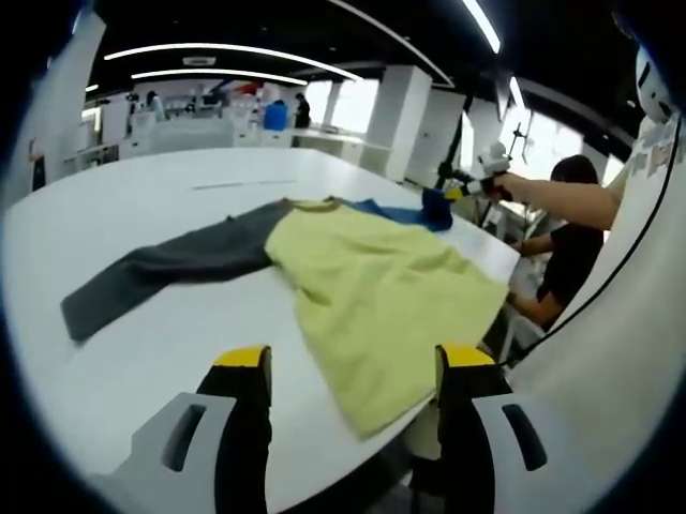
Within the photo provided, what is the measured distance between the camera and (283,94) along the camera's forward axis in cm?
509.3

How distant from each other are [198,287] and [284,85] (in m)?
7.016

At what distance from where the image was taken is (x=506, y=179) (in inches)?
15.94

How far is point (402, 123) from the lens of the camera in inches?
146.25

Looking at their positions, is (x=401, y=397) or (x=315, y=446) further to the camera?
(x=401, y=397)

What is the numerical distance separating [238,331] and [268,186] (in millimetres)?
426

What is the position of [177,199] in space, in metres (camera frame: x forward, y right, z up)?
(0.368, -0.370, 0.114)

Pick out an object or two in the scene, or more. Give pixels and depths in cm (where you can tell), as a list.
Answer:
- blue sleeve [413, 212]: 59.3 cm
- grey sleeve [161, 268]: 19.8 cm
- white table [161, 333]
- seated person [573, 236]

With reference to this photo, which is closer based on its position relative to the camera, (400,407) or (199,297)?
(400,407)

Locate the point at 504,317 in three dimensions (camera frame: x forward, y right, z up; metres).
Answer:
(0.658, 0.545, -0.229)

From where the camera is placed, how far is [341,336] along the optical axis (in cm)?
20.7

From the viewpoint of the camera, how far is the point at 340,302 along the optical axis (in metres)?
0.244

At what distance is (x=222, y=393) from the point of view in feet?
0.206

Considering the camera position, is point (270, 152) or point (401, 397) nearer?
point (401, 397)

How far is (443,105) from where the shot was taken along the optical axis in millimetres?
3909

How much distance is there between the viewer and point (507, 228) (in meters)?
1.805

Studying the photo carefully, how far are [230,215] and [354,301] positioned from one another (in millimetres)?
276

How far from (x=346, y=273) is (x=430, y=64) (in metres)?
4.423
